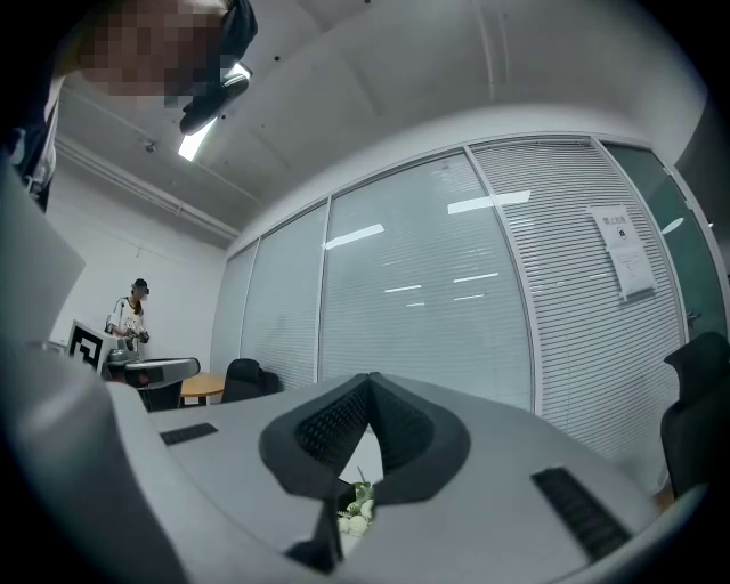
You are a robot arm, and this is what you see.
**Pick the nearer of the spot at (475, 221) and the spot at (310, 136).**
the spot at (475, 221)

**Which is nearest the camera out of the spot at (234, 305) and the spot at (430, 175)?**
the spot at (430, 175)

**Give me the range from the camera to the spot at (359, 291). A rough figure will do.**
roughly 0.97 meters

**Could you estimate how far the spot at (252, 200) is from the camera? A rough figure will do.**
roughly 2.40 meters

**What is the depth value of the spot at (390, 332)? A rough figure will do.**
roughly 0.82 meters

